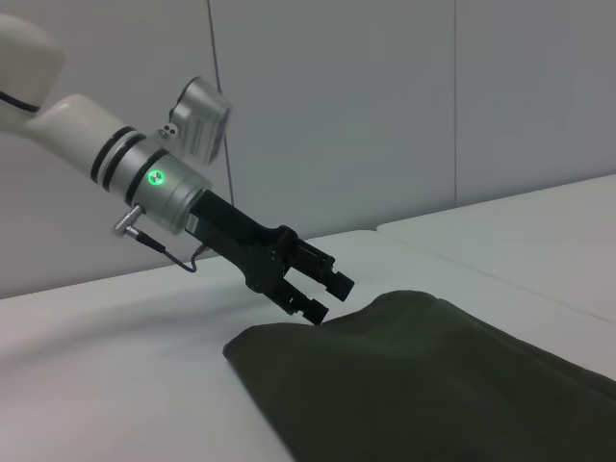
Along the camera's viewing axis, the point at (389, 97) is 90.0 cm out.
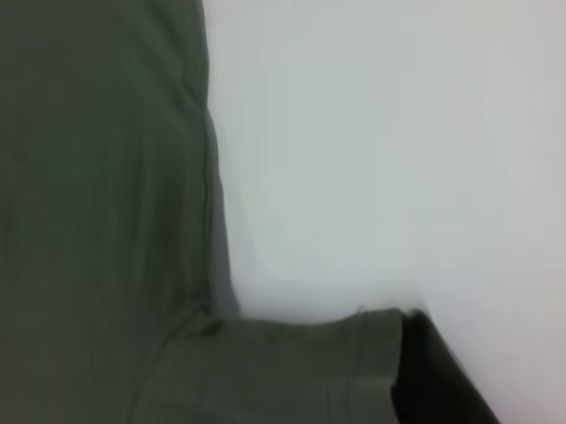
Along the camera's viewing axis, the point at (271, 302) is 31.6 cm out.
